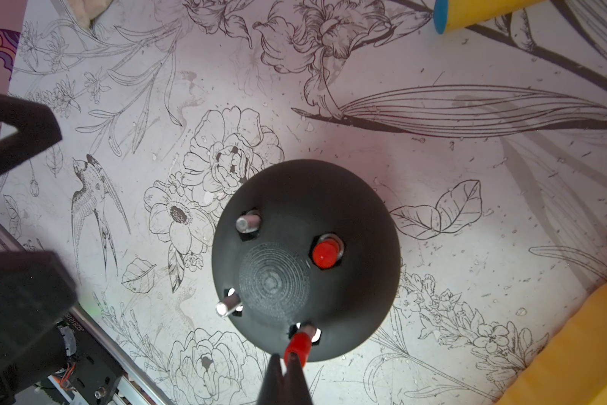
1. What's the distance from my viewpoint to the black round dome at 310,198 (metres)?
It's 0.124 metres away.
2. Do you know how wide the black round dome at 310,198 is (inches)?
Around 3.9 inches across.
